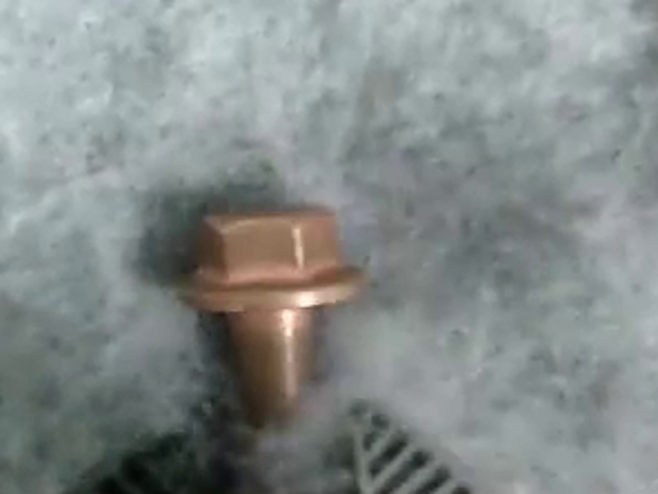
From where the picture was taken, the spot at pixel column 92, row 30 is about 4.2 in away.
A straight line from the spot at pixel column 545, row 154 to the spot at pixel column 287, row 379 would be 1.6 in long.
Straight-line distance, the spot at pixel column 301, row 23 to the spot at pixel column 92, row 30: 0.9 in.
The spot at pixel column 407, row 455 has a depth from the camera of 4.3 in.
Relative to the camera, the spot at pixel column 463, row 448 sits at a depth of 4.7 in.
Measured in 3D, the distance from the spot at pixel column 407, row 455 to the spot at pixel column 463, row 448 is 0.5 in.
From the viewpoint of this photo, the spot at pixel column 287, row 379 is 4.3 in away.
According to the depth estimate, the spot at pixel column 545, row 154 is 4.6 in from the camera.
